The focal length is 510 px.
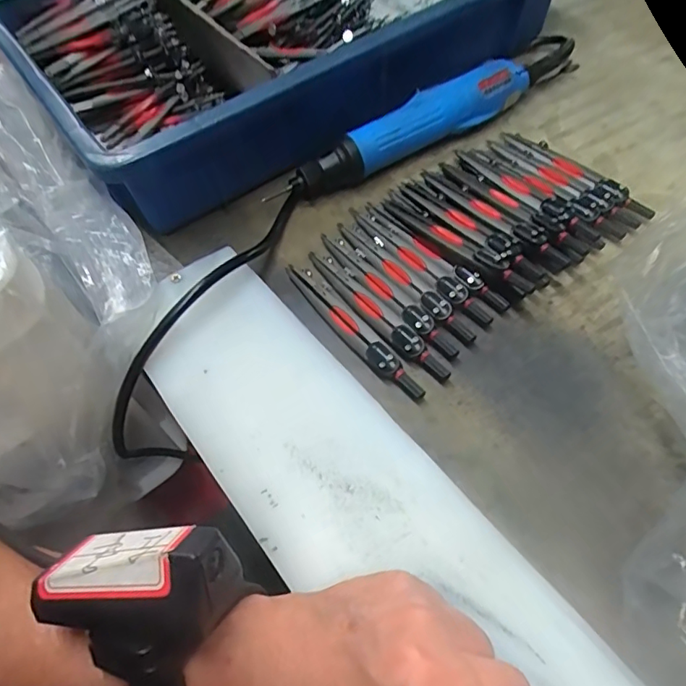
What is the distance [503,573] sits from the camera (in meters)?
0.24

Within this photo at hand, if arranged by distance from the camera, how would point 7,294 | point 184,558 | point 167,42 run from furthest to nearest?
point 167,42 → point 7,294 → point 184,558

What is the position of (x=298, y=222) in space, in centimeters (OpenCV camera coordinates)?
(-3.3, -8.9, 38.3)

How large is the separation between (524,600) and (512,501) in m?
0.05

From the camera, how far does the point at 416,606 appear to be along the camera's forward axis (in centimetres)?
19.4

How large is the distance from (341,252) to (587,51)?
314 mm

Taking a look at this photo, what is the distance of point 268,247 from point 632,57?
378 mm

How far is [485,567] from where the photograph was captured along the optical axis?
9.40 inches

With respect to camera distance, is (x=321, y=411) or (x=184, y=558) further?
(x=321, y=411)

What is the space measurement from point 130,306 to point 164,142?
11.2 cm

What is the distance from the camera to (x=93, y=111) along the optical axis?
45.8 centimetres

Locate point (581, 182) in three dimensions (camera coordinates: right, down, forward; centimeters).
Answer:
(17.1, -11.5, 36.9)

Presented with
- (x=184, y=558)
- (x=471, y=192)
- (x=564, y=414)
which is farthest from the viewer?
(x=471, y=192)

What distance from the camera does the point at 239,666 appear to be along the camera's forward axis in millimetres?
193

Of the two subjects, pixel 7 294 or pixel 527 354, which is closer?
pixel 7 294

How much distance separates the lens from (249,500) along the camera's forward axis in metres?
0.27

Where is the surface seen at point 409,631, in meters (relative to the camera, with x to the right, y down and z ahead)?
(0.024, 0.104, 0.184)

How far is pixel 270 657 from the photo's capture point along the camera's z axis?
194 mm

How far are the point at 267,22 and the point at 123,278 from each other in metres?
0.25

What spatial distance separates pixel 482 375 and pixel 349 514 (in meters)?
0.11

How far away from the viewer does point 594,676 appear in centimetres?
21.3

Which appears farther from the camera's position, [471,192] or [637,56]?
[637,56]

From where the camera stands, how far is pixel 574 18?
487mm
